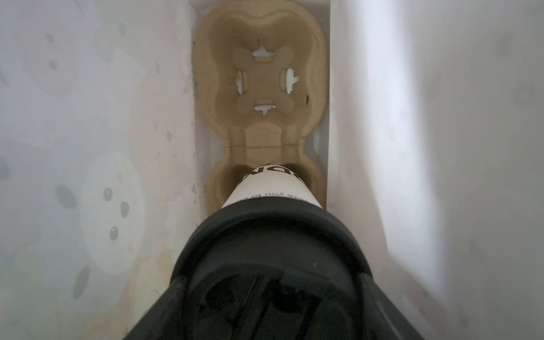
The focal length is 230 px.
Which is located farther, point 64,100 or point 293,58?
point 293,58

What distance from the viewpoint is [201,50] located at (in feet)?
0.559

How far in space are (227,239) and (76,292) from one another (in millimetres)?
64

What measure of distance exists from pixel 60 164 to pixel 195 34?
128 millimetres

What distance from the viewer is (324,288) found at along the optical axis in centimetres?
7.7

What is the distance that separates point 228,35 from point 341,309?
0.179 m

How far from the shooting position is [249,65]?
18.7 centimetres

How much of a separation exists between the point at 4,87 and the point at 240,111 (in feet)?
0.460

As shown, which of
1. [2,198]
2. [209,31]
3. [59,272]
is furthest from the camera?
[209,31]

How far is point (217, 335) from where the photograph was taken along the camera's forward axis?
8.6 centimetres

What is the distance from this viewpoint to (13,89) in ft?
0.210

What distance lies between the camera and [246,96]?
0.191 meters

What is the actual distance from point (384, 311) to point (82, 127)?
119 mm

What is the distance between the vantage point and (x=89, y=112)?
90 mm

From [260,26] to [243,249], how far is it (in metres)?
0.152

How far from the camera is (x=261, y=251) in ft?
0.269

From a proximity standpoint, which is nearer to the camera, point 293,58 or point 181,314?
point 181,314

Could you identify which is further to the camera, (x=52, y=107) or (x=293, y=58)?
(x=293, y=58)

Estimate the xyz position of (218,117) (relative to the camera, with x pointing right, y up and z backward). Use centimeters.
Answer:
(-4.3, 3.9, -18.2)

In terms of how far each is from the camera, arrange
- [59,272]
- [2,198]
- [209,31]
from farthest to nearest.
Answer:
[209,31]
[59,272]
[2,198]

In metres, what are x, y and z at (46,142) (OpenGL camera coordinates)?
(-0.075, 0.009, -0.076)

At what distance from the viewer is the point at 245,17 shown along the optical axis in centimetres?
16.4

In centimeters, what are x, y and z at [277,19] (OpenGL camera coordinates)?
(0.4, 10.5, -16.4)
